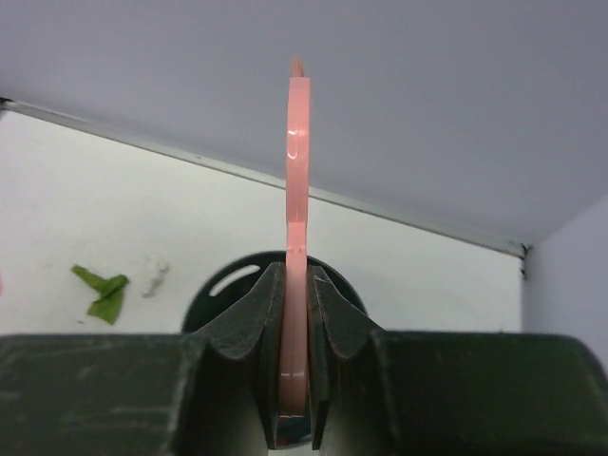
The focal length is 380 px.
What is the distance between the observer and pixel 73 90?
0.733 meters

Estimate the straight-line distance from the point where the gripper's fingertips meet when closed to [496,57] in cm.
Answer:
43.6

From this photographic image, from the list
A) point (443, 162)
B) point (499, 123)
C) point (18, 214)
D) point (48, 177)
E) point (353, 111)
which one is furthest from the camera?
point (48, 177)

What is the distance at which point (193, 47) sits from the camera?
559 millimetres

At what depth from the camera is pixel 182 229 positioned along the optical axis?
0.687 metres

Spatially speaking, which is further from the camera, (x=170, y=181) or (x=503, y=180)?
(x=170, y=181)

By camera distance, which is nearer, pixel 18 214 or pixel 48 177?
pixel 18 214

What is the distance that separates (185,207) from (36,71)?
394 mm

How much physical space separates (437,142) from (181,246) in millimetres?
466

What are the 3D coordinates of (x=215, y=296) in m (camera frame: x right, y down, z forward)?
(-0.094, 0.076, 0.406)

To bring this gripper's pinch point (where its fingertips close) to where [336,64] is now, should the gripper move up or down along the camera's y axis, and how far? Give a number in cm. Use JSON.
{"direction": "up", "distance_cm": 24.3}

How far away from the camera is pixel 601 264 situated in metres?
0.545

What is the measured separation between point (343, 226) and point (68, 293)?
1.604 ft

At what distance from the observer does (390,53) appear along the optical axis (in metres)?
0.477

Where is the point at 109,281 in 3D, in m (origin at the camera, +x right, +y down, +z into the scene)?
(-0.317, 0.091, 0.612)

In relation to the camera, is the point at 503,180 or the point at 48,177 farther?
the point at 48,177

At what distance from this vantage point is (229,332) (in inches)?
3.10

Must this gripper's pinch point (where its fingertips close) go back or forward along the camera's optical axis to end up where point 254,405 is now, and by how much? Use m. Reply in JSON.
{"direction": "back", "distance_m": 0.095}

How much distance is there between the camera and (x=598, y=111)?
1.514 ft

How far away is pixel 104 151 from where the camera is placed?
0.758 meters

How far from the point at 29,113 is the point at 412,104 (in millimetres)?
790

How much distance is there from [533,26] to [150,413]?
51.2cm

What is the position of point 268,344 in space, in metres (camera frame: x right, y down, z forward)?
(-0.007, 0.023, 0.074)

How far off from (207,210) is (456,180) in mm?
452

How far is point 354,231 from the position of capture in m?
0.712

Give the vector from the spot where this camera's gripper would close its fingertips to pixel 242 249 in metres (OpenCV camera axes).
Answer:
(-0.104, 0.022, 0.527)

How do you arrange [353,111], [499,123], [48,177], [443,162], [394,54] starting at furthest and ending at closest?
[48,177], [443,162], [353,111], [499,123], [394,54]
